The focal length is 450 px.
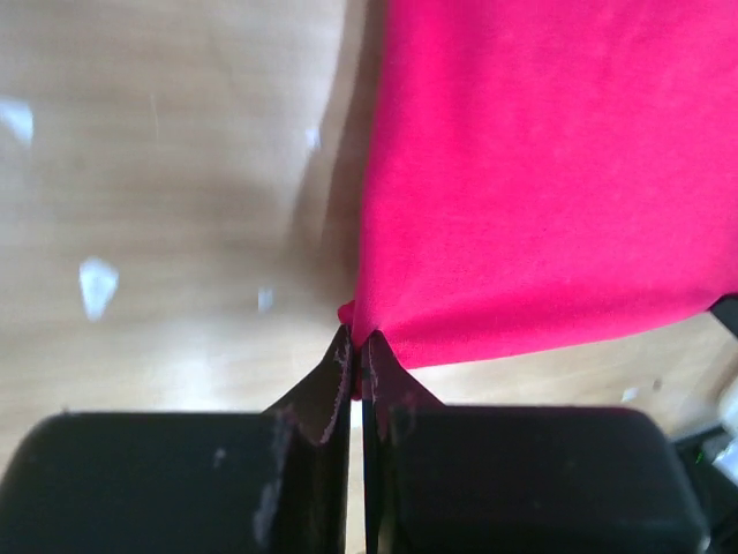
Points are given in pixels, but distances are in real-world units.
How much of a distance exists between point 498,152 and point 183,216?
9.7 cm

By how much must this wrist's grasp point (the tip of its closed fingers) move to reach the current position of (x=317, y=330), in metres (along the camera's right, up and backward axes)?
(-0.016, 0.000, -0.014)

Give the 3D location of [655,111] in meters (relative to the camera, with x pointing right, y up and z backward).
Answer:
(0.102, 0.060, -0.159)

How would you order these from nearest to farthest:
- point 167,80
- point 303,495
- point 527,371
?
point 303,495, point 167,80, point 527,371

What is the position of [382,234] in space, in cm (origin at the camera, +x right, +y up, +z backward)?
(0.4, 1.4, -14.3)

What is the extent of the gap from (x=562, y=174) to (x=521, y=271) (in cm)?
3.9

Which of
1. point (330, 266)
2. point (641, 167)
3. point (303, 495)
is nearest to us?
point (303, 495)

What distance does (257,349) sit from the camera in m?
0.16

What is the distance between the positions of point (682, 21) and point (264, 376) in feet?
0.60

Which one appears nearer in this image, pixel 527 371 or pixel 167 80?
pixel 167 80

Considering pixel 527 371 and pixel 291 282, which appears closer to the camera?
pixel 291 282

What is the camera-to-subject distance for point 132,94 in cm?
9.9

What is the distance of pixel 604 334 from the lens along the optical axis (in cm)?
21.8

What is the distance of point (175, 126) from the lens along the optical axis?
10.7 centimetres

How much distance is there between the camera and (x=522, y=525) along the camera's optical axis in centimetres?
2.9

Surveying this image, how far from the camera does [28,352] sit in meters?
0.12

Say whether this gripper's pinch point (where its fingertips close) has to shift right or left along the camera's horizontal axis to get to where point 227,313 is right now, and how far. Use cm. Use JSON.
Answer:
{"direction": "left", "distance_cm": 4.2}

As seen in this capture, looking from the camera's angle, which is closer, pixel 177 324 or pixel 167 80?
pixel 167 80

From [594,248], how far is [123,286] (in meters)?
0.17

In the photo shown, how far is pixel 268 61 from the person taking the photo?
10.7 centimetres

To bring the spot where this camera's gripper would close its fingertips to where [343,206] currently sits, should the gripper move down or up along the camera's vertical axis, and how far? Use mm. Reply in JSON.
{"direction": "up", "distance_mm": 41}

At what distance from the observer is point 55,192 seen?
104 mm

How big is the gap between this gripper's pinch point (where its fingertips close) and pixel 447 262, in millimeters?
40

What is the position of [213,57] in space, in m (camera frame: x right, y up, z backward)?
(-0.036, 0.051, -0.102)

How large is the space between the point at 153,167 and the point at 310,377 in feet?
0.21

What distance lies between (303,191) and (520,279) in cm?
9.5

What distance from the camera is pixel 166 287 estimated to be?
12.9cm
